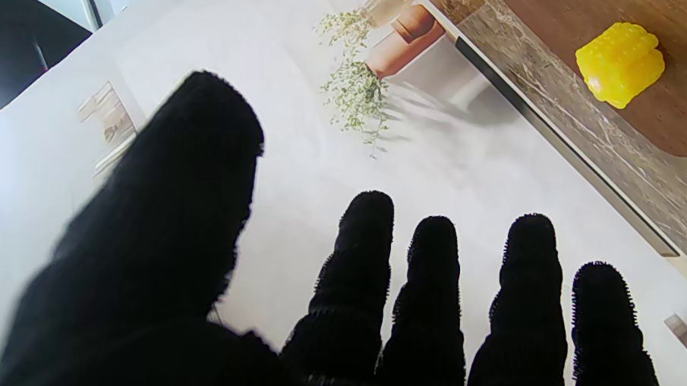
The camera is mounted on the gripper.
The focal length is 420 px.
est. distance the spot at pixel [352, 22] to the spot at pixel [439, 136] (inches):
13.0
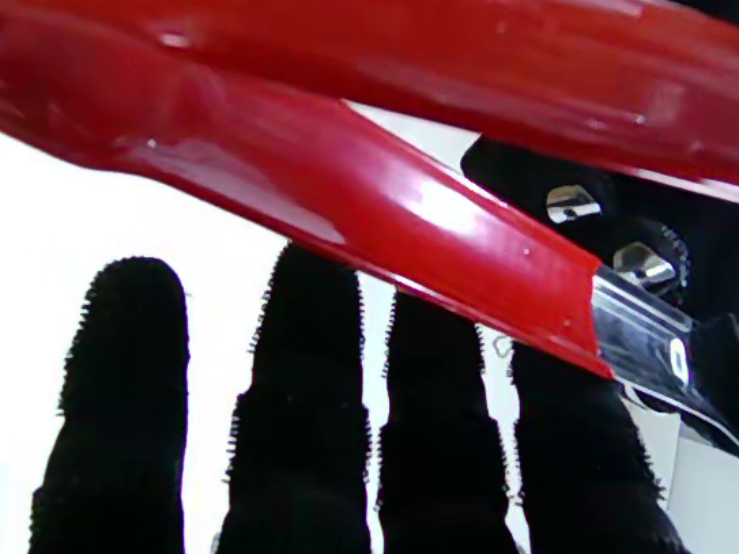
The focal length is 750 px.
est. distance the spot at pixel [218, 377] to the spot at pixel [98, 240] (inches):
5.8
